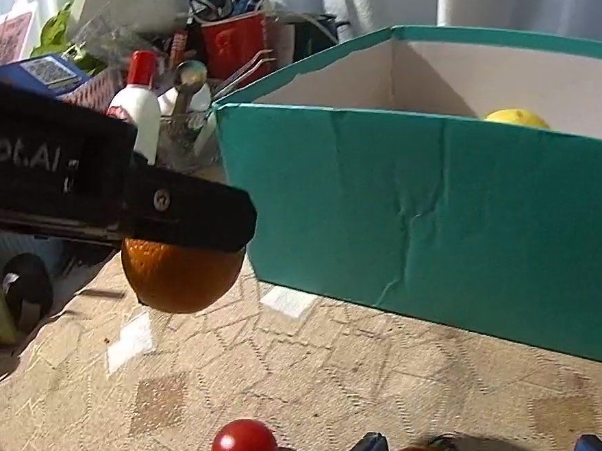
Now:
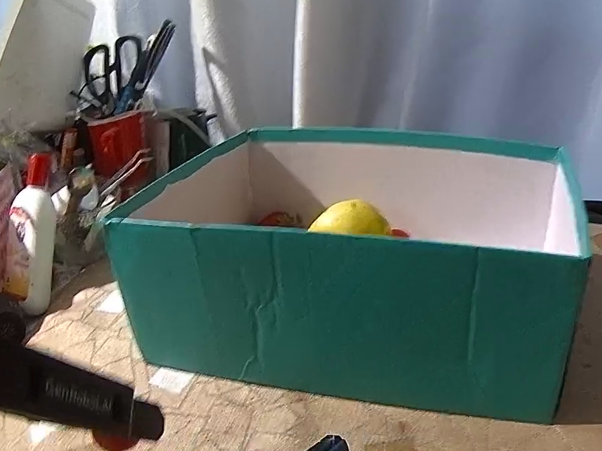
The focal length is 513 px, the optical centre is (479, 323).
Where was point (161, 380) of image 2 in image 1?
[276, 300]
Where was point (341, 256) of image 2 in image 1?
[537, 156]
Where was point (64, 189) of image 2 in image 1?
[171, 90]
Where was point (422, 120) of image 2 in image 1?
[581, 38]
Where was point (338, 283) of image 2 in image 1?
[527, 192]
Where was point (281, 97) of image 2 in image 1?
[423, 2]
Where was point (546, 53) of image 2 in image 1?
out of view
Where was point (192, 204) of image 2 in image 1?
[325, 101]
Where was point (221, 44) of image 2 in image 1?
out of view
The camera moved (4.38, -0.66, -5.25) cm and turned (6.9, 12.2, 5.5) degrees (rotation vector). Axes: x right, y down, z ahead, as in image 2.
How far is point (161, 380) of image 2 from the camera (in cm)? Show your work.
Same point in image 1: (276, 300)
Lens distortion: too large to triangulate
Depth by eye ≈ 29.2 cm
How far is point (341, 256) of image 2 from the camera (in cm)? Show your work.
Same point in image 1: (537, 156)
Lens distortion: too large to triangulate
Depth by eye ≈ 24.1 cm
